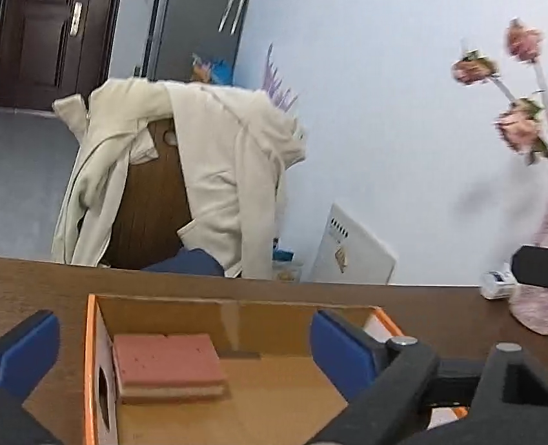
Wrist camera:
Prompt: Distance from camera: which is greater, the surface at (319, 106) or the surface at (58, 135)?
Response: surface at (58, 135)

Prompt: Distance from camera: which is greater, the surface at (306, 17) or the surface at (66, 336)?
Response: surface at (306, 17)

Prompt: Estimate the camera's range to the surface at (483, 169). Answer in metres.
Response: 1.04

